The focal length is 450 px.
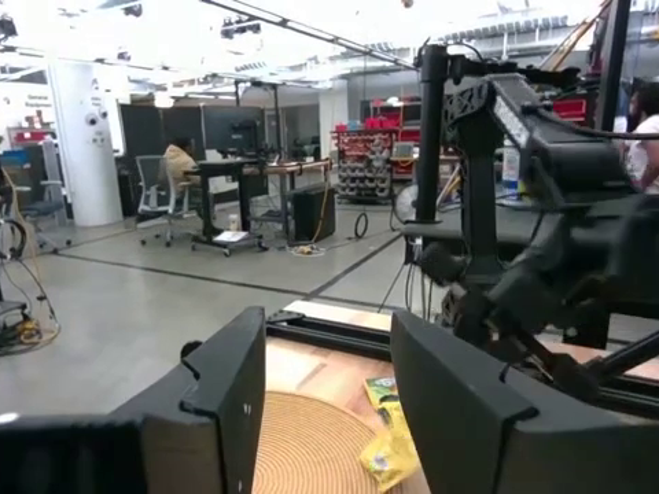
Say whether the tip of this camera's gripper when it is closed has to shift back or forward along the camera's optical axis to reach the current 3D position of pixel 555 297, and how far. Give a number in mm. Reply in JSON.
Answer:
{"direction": "forward", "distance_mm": 288}

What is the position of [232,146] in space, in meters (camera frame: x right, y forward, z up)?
(-0.998, 4.492, 1.030)

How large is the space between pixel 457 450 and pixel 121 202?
6.677 meters

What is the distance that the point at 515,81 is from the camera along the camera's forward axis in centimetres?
56.4

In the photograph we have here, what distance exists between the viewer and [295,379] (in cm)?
68.8

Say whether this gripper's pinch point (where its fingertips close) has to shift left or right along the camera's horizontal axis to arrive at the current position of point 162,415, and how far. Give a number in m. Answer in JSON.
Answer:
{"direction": "left", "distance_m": 0.023}

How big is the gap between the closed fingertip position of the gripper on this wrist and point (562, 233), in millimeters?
349

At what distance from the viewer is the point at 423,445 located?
89mm

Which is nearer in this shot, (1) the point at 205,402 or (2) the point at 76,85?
(1) the point at 205,402

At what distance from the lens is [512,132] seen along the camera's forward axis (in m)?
0.504

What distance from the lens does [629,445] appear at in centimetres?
4.4

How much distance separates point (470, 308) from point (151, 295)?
351.6 centimetres

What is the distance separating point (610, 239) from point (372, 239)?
4670mm

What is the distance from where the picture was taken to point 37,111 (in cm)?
547.3

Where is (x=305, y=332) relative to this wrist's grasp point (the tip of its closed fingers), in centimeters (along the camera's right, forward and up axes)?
(-4.7, 70.3, -13.7)

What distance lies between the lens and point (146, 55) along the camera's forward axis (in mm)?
5559

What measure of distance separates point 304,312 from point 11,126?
20.096 feet

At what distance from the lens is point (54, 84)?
5.263 m

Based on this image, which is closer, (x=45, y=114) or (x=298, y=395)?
(x=298, y=395)

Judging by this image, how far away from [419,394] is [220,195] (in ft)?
17.377

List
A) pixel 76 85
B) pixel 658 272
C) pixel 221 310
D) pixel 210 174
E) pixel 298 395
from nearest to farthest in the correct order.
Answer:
pixel 658 272
pixel 298 395
pixel 221 310
pixel 210 174
pixel 76 85

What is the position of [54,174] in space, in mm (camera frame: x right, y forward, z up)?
(-3643, 5579, 953)

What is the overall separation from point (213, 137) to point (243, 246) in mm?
1195

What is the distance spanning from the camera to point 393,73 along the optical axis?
19.791 feet

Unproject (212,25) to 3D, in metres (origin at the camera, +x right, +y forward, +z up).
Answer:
(-1.506, 5.571, 2.830)

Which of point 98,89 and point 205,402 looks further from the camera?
point 98,89

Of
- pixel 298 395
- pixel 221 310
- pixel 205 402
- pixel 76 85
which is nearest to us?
pixel 205 402
